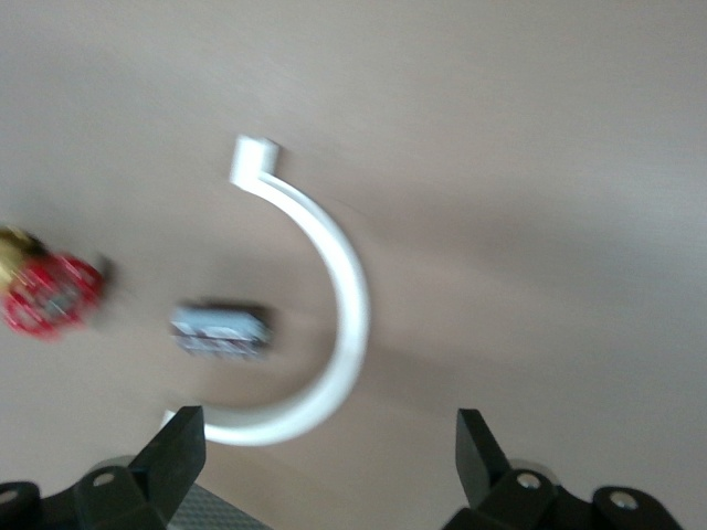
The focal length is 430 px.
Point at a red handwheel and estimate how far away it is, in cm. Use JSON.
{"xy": [55, 292], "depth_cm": 23.7}
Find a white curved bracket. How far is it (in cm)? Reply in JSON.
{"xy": [261, 425], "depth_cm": 26.2}
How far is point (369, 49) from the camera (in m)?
0.216
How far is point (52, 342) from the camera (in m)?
0.281
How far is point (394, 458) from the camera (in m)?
0.274
